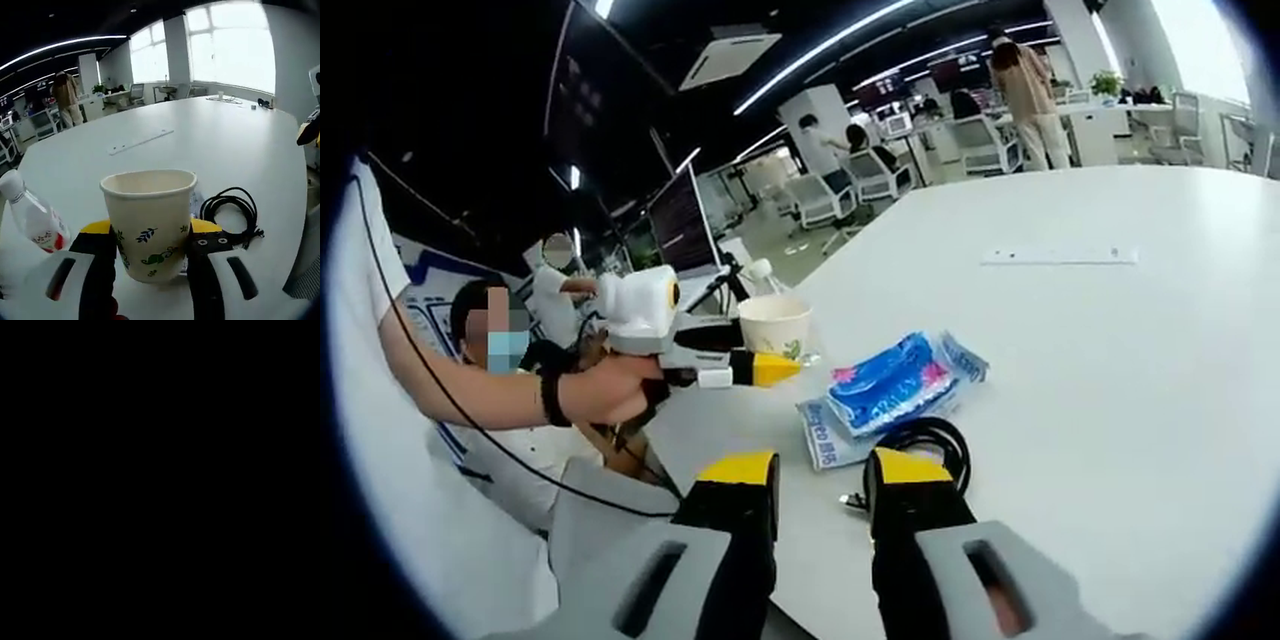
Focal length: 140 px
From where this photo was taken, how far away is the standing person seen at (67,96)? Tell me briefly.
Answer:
184.0cm.
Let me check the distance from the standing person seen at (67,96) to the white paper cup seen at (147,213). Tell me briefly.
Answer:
Close to 260.3cm.
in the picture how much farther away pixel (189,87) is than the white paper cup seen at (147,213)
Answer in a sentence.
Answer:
Pixel (189,87) sits 135.9cm further back.
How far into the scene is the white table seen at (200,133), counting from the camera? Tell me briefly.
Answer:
Somewhere near 55.2cm.
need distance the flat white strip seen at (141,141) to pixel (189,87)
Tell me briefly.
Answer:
Roughly 124.9cm in a straight line.
